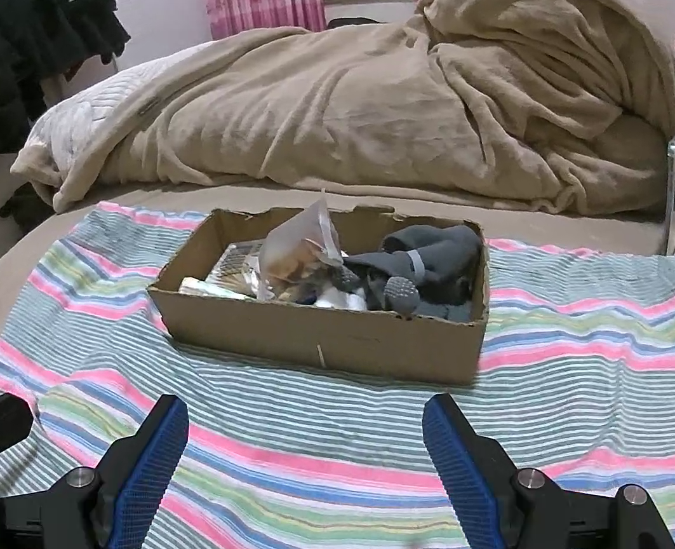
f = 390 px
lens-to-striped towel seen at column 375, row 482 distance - 216 mm
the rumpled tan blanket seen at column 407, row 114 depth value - 505 mm
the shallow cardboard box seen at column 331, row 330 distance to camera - 256 mm
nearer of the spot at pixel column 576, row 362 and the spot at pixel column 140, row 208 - the spot at pixel column 576, row 362
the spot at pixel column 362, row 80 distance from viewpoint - 531 mm
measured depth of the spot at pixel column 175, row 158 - 606 mm
